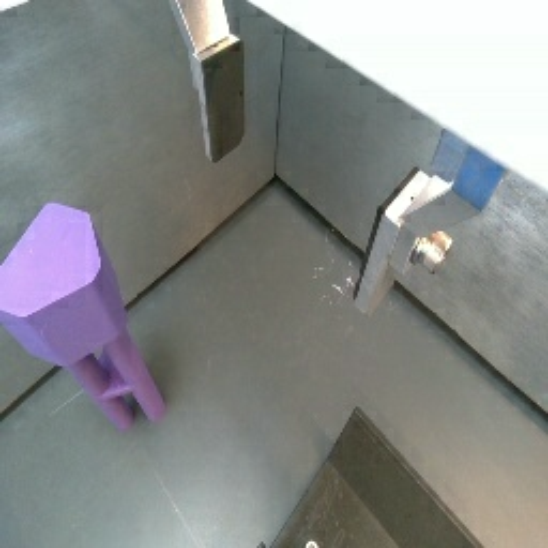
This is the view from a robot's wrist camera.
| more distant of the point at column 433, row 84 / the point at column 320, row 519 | The point at column 320, row 519. |
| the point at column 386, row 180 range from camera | 335 mm. |
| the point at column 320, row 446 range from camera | 272 mm. |
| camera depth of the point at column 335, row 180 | 366 mm. |
